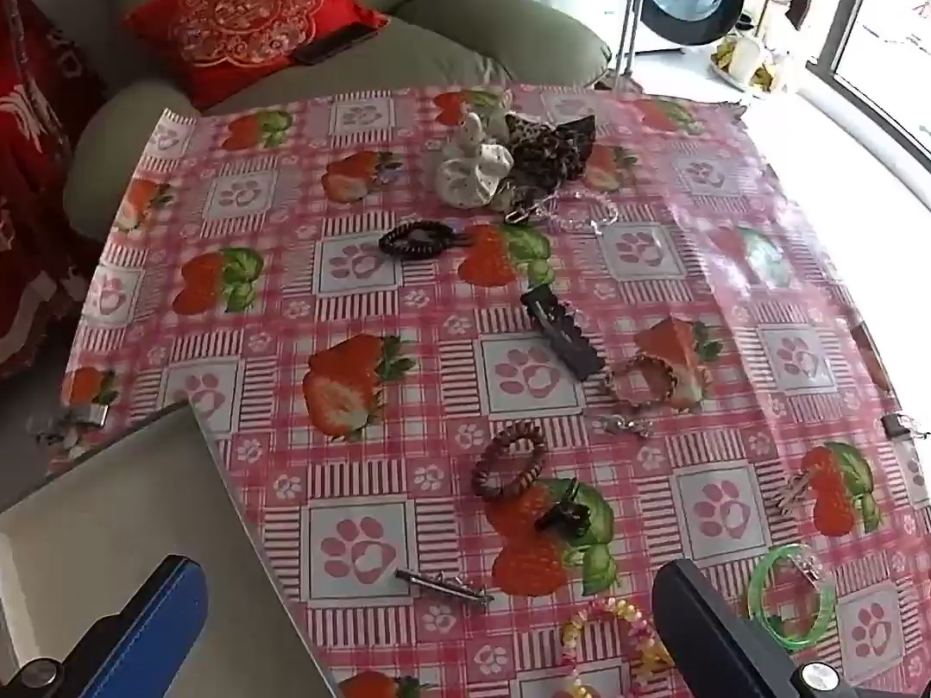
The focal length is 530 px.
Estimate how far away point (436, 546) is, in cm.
33.4
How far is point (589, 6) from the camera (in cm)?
107.7
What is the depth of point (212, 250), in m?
0.465
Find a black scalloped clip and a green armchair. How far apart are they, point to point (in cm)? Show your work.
Black scalloped clip: at (548, 311), depth: about 39.8 cm
Green armchair: at (456, 30), depth: about 84.5 cm
Gap in the image plane: about 65.8 cm
Depth gap = 84.5 - 39.8 = 44.7 cm
Straight-line distance = sqrt(gap in the image plane^2 + depth gap^2) = sqrt(65.8^2 + 44.7^2) = 79.5 cm
